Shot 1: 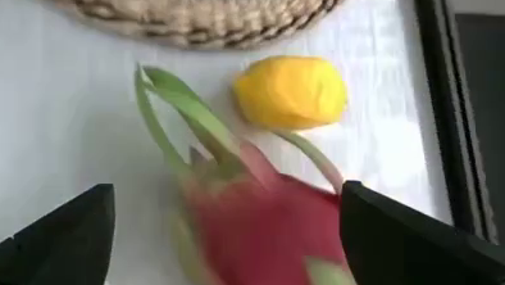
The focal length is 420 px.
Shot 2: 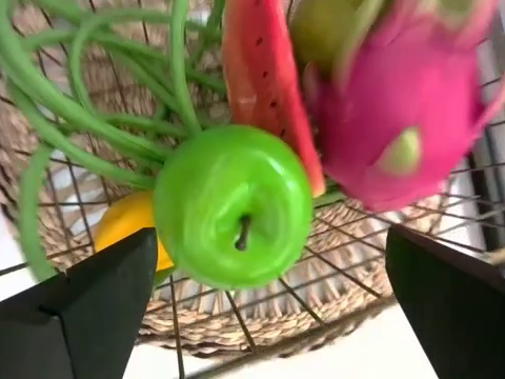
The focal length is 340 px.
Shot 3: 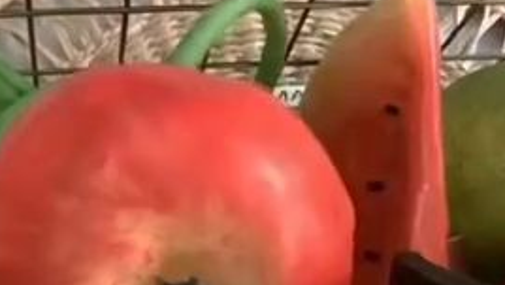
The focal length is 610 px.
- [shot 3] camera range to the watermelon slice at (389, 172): 15.1 cm
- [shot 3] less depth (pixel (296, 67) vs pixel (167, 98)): Pixel (167, 98)
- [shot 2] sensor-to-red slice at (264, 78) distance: 18.8 cm
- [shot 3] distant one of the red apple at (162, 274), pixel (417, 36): Pixel (417, 36)
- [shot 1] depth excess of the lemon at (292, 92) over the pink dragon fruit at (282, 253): 5.5 cm
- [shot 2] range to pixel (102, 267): 7.6 cm
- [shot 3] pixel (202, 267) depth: 9.0 cm
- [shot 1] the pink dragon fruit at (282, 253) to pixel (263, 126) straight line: 9.4 cm
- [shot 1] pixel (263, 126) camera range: 25.2 cm
